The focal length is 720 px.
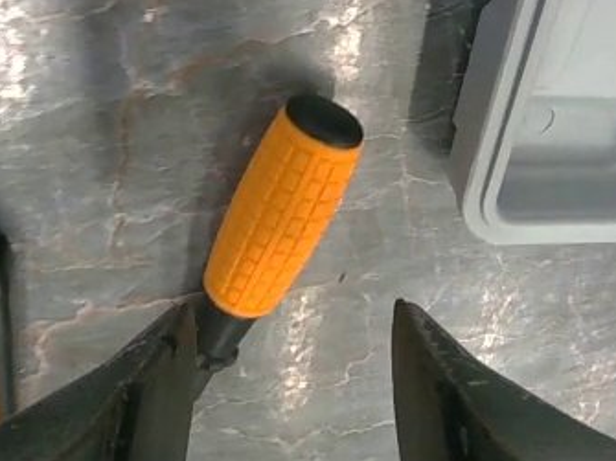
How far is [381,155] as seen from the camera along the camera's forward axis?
0.18 meters

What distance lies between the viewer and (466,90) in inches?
6.53

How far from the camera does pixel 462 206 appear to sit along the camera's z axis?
16.7 centimetres

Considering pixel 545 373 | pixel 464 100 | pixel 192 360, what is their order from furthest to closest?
pixel 545 373, pixel 464 100, pixel 192 360

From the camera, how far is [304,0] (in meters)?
0.15

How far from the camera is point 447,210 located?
0.642 feet

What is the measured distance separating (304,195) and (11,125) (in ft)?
0.21

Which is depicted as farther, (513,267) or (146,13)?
(513,267)

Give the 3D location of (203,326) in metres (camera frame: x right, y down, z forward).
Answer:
(-0.027, 0.025, 0.186)

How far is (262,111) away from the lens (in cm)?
16.7

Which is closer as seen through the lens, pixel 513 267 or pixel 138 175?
pixel 138 175

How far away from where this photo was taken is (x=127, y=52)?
5.99 inches

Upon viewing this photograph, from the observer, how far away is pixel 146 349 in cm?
11.6

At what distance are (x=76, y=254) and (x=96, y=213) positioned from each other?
0.52 inches

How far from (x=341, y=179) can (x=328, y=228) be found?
0.04m

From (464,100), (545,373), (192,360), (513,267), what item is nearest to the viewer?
(192,360)

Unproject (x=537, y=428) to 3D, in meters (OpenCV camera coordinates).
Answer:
(0.027, 0.023, 0.084)

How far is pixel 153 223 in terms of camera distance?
0.18 m

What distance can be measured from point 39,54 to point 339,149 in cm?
6.5

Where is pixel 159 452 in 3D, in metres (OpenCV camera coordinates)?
(-0.022, 0.033, 0.108)

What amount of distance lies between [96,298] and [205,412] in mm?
57
